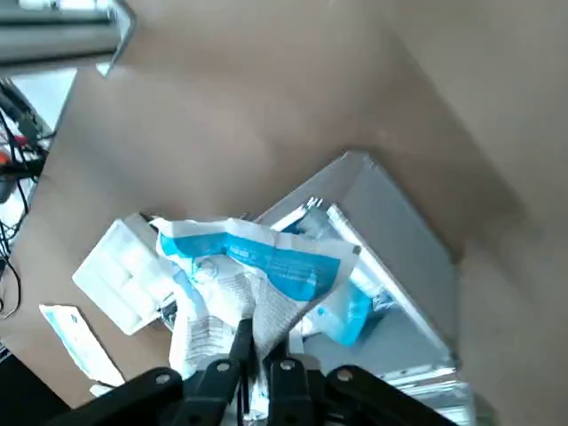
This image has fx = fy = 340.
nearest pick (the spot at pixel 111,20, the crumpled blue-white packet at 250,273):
The crumpled blue-white packet at 250,273.
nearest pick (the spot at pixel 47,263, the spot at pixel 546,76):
The spot at pixel 546,76.
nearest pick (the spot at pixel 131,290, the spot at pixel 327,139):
The spot at pixel 327,139.
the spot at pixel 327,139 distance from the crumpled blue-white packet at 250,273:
21.3 centimetres.
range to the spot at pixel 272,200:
38.3 centimetres.
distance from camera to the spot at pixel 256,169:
37.3 centimetres.
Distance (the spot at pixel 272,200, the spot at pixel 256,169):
3.8 centimetres.
